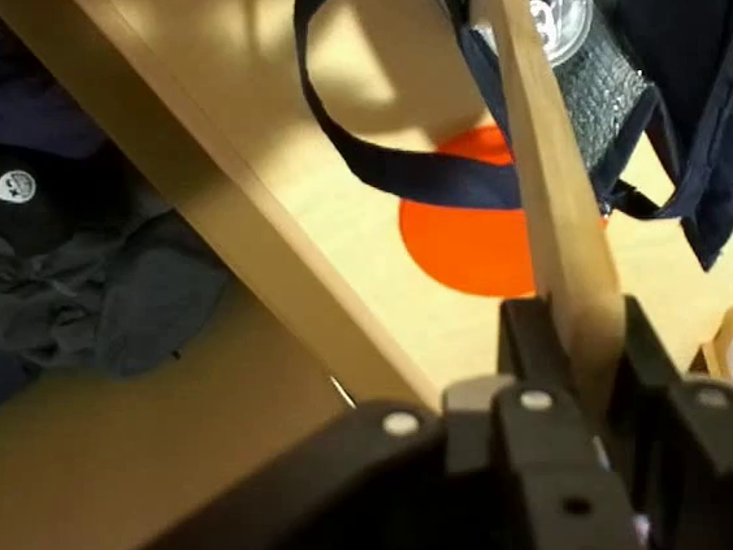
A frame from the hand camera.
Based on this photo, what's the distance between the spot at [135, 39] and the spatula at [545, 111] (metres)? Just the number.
0.475
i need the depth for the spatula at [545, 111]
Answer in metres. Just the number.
0.197
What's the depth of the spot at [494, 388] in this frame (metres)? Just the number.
0.140
